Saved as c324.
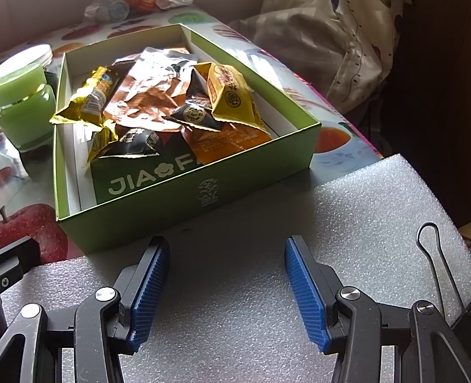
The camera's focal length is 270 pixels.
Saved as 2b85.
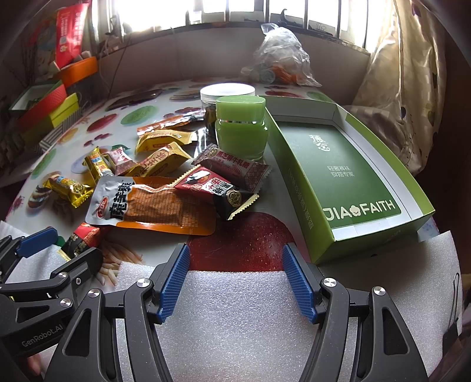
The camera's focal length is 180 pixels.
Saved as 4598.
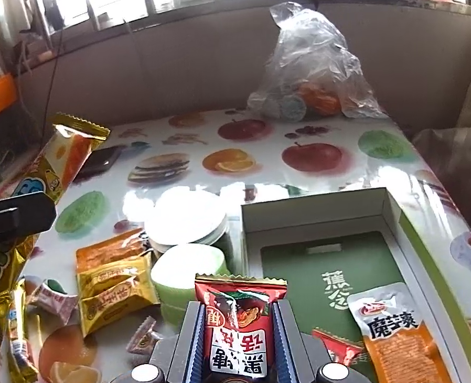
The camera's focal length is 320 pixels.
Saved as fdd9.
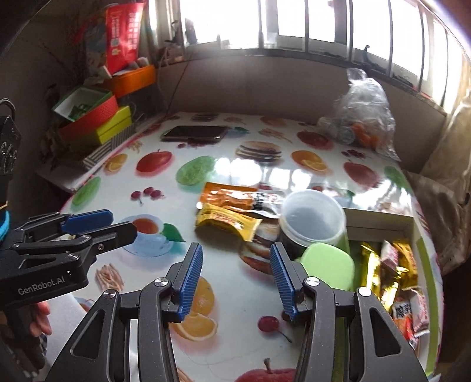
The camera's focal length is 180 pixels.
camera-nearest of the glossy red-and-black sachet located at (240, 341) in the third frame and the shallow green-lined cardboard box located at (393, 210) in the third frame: the glossy red-and-black sachet
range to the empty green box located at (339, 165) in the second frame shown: 18.6 centimetres
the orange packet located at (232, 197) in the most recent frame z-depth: 26.2 centimetres
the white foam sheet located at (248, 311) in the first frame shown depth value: 11.1 centimetres
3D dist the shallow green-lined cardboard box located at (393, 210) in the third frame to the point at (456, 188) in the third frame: 36.3 centimetres
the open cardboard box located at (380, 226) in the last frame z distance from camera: 20.0 centimetres
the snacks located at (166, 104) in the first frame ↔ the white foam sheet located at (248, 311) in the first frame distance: 14.1 centimetres
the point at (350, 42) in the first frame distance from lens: 50.4 centimetres
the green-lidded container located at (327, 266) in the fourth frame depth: 12.4 centimetres
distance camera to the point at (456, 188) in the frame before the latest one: 51.4 centimetres
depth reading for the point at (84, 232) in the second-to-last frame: 37.0 centimetres
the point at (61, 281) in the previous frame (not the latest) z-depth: 30.3 centimetres
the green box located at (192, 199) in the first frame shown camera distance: 13.1 centimetres
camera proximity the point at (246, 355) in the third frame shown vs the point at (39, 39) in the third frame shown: the point at (246, 355) in the third frame shown
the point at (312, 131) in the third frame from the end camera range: 23.8 centimetres
